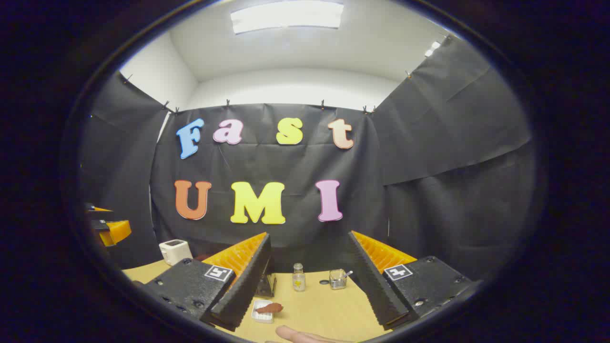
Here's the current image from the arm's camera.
The Euclidean distance from the small bottle located at (298, 277) to the oven located at (265, 286) measures 162 millimeters.
In camera coordinates, the oven located at (265, 286) has a depth of 443 millimeters.
The small bottle located at (298, 277) sits 537 millimeters from the camera.
